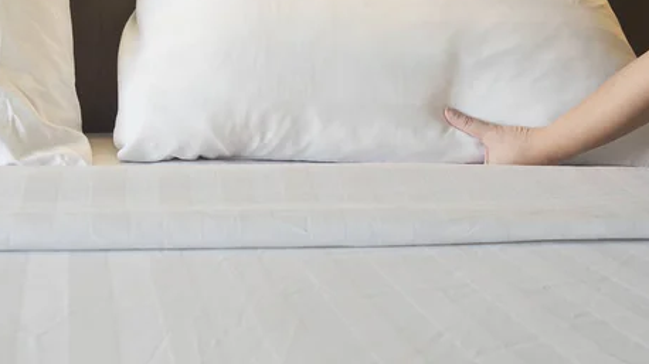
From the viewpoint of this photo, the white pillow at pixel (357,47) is 179.6 centimetres away.
